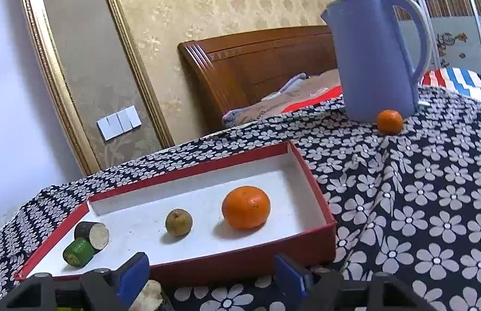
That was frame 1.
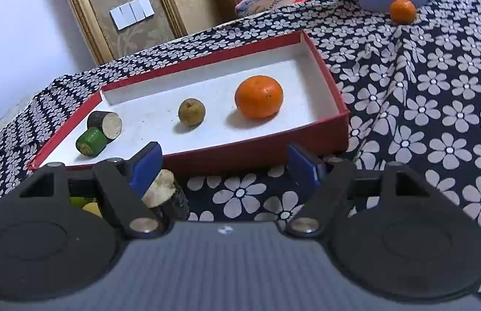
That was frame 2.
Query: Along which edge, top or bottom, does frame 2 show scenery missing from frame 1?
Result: bottom
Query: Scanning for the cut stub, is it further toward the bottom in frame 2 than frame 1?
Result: no
